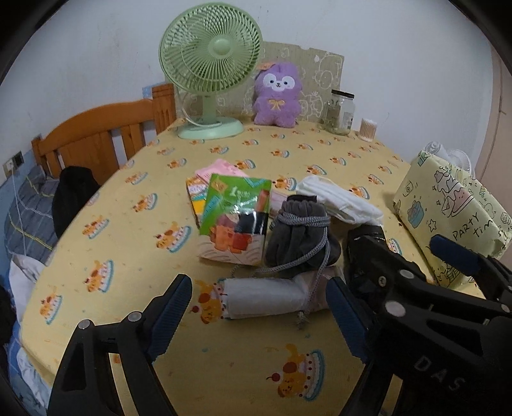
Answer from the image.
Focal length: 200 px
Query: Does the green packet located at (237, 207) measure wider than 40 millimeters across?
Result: yes
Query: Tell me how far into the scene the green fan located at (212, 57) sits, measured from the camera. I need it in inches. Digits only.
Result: 10.0
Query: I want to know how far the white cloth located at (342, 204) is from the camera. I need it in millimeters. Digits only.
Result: 148
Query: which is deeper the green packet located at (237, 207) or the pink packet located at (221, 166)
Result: pink packet
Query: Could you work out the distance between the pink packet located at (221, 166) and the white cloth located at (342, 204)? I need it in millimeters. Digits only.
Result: 139
